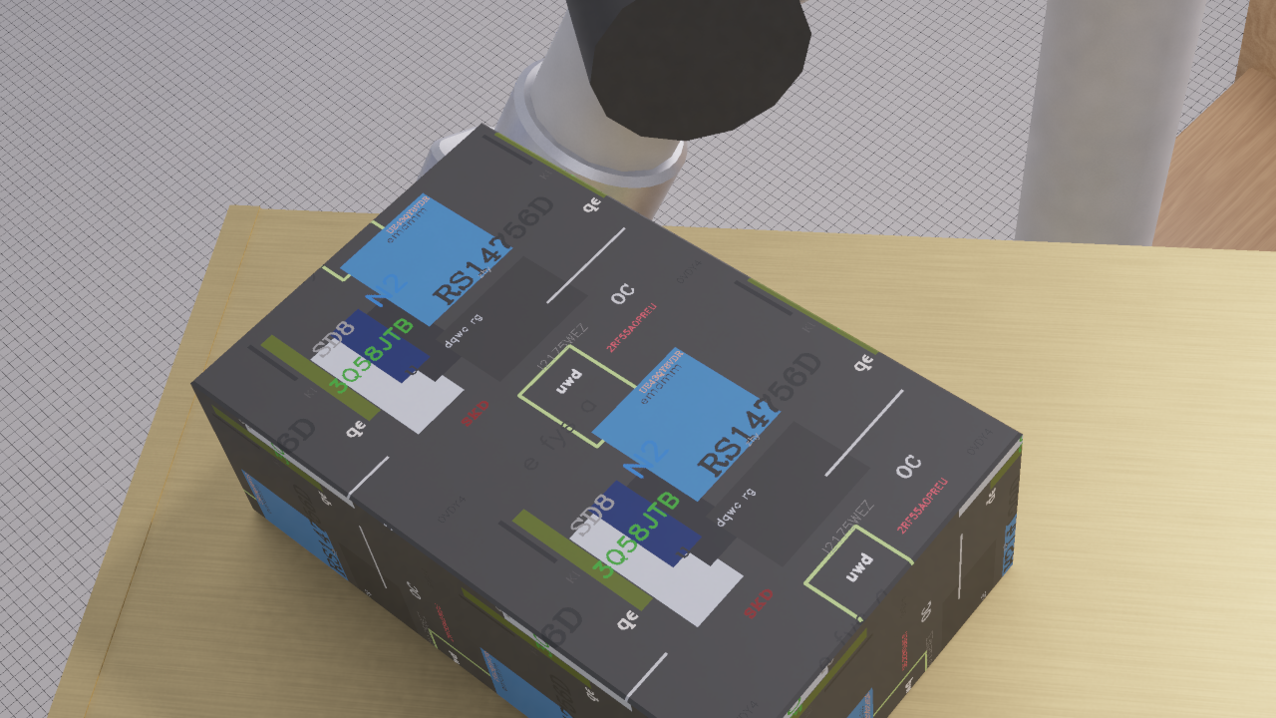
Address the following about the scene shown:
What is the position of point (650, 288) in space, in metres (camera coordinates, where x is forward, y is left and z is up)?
(0.448, -0.003, 0.016)

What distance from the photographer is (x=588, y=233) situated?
46.0 centimetres

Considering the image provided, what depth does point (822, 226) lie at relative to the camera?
2.40 metres

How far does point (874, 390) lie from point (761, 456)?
3.0cm

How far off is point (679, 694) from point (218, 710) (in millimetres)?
130

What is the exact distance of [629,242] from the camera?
0.46m

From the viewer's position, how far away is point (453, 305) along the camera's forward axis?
451 millimetres

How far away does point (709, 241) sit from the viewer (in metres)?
0.53

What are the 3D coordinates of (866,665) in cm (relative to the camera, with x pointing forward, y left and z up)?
(40.7, -4.8, -6.4)

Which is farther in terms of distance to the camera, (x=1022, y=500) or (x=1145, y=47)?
(x=1145, y=47)

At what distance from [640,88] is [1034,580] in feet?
0.98

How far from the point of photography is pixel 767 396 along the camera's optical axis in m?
0.43

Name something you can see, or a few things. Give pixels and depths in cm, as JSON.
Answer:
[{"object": "box", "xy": [612, 459], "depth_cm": 42.1}]

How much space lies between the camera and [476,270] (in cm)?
45.7

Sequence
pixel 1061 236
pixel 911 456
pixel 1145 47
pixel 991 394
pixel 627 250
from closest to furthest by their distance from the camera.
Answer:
pixel 911 456, pixel 627 250, pixel 991 394, pixel 1145 47, pixel 1061 236

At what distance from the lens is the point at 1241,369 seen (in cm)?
48.3

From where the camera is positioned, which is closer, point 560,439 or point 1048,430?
point 560,439

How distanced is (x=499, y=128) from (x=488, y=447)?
359 mm
